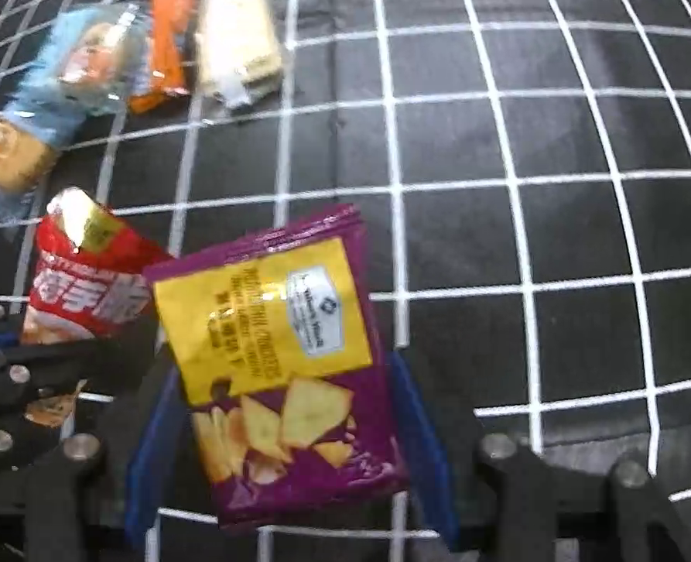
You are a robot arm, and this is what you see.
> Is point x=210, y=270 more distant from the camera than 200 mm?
nope
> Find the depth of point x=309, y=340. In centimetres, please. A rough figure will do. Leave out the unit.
11
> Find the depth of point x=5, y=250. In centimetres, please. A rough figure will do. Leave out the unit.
23
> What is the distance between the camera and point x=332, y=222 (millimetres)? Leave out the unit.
112
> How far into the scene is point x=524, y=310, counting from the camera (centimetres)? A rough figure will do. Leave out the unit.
18
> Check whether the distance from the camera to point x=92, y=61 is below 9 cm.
nope
